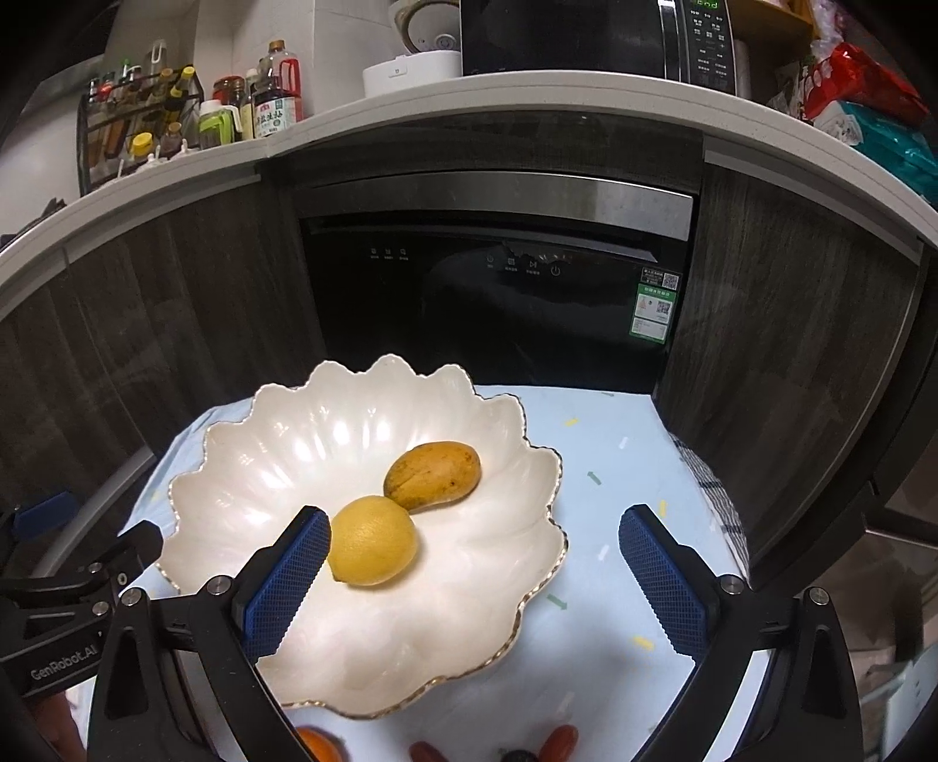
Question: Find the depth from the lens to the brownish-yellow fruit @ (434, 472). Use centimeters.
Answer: 25.3

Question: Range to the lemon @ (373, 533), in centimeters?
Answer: 19.6

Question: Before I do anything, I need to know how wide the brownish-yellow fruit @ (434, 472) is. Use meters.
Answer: 0.046

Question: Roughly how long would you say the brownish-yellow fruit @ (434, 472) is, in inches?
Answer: 2.9

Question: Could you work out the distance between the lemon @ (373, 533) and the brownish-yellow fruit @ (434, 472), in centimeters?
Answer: 7.0

